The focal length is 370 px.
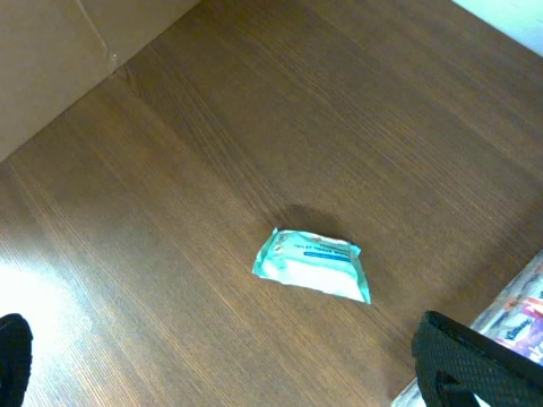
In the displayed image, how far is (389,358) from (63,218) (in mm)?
431

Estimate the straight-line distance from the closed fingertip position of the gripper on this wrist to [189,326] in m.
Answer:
0.356

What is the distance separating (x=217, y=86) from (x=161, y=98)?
0.083 meters

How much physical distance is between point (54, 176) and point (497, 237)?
565 millimetres

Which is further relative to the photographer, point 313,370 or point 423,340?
point 313,370

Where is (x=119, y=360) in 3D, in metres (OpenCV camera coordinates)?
(-0.177, 0.183, 0.410)

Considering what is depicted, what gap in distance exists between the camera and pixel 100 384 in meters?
0.402

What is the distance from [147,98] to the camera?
0.511 metres

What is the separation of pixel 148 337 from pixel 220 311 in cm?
8.9

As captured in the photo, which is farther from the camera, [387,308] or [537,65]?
[537,65]

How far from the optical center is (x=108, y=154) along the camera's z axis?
0.487 m

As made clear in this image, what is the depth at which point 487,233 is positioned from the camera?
452 mm

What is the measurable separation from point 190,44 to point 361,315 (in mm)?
441

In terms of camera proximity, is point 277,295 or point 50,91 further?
point 50,91

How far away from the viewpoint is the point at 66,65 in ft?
1.493

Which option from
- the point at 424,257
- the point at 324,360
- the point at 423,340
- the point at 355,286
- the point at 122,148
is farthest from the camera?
the point at 122,148

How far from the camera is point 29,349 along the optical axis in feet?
0.228

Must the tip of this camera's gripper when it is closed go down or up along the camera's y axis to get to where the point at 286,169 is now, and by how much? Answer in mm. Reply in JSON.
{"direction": "up", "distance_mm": 78}

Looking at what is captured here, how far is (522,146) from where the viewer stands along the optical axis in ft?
1.590

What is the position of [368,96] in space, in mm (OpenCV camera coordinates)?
(128, -144, 508)

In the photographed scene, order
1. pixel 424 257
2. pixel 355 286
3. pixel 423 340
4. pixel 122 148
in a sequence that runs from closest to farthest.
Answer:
pixel 423 340 → pixel 355 286 → pixel 424 257 → pixel 122 148

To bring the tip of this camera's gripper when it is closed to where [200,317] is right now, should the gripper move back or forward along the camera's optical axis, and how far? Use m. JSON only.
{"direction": "forward", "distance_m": 0.330}

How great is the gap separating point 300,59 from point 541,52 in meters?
0.316

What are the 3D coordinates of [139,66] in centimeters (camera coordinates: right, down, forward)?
(-19.6, -20.4, 52.8)

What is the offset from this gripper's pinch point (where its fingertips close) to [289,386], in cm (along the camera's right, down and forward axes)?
(2.9, 16.6, 30.9)

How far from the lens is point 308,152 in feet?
1.591

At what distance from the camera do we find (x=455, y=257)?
44.4cm
